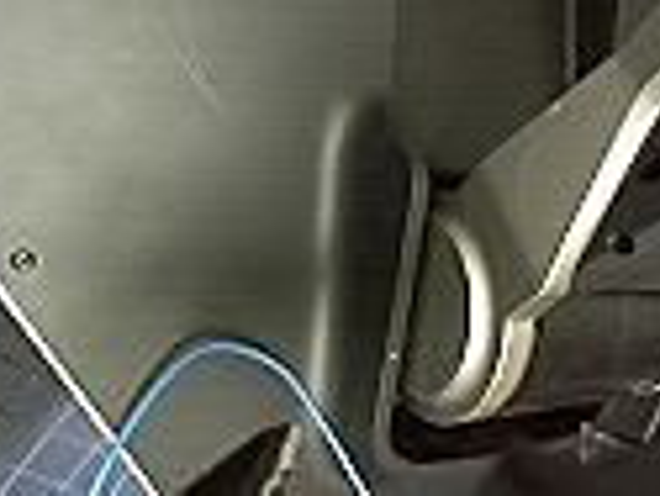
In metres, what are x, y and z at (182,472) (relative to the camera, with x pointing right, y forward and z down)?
(-0.077, 0.247, 0.117)

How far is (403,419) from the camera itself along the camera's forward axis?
319 millimetres

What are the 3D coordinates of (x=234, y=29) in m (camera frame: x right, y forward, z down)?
(-0.048, 0.244, -0.111)

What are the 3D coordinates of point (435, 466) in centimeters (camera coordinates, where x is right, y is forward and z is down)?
(6.5, 28.3, 13.5)

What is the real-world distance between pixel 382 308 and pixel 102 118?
16.5cm

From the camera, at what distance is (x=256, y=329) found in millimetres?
260

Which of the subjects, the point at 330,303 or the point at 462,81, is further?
the point at 462,81

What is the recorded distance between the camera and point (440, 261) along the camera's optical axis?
24.0cm

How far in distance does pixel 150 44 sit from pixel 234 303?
0.434 ft

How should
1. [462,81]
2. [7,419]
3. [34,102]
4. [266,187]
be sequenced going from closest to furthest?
[34,102]
[266,187]
[462,81]
[7,419]

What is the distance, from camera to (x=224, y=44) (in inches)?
9.56

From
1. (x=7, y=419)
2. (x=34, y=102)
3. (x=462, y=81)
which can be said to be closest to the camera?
(x=34, y=102)

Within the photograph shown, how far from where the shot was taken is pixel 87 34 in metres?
0.219

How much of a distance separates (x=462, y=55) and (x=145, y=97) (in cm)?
22.0

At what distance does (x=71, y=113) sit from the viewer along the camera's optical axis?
0.219 meters

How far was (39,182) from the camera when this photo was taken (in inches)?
8.49

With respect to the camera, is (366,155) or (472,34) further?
(472,34)

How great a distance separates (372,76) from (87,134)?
0.151 metres

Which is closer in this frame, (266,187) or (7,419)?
(266,187)

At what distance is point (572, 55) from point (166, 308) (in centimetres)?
36.2

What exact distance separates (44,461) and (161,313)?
16.54 inches

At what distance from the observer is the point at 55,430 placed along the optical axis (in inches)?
20.69

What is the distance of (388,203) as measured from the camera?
0.253 meters
